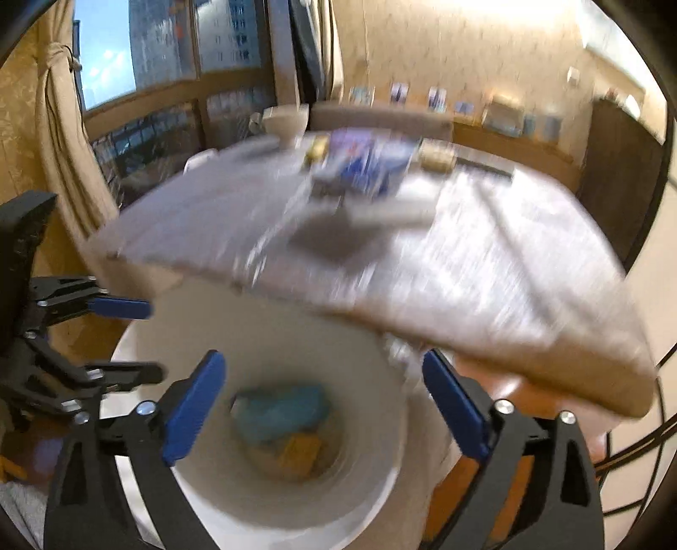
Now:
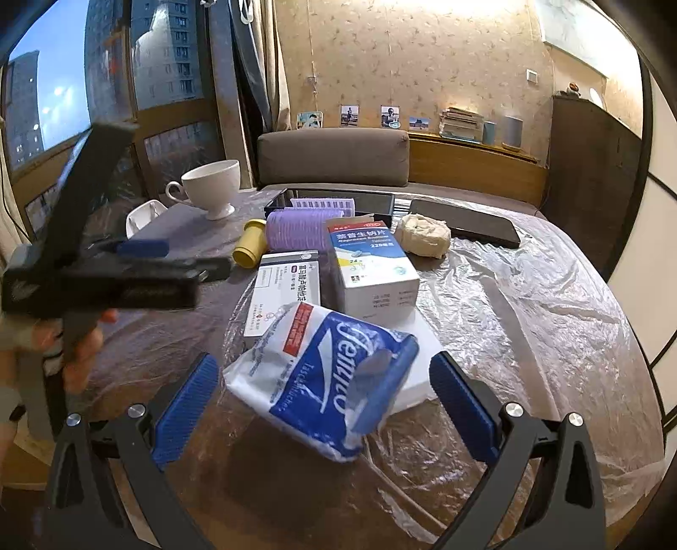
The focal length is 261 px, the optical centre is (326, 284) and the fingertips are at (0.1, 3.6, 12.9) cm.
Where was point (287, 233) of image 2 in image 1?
[344, 145]
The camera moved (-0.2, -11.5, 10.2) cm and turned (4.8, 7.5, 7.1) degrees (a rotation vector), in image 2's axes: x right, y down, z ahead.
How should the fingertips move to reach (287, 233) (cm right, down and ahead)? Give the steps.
Match in image 1: (344, 145)
Lens distortion: too large to triangulate
Estimated depth ≈ 23.1 cm
Right of the camera = (x − centre x) × depth / focal length = (287 − 326) × 23.1 / 261 = -3.5 cm
Down from the camera = (y − centre y) × depth / focal length = (233 − 284) × 23.1 / 261 = -4.5 cm
Offset = (right, down, depth) − fingertips = (-3.5, -4.5, 23.1) − (0.1, 3.6, 12.9) = (-3.6, -8.1, 10.2) cm
Between the fingers? no
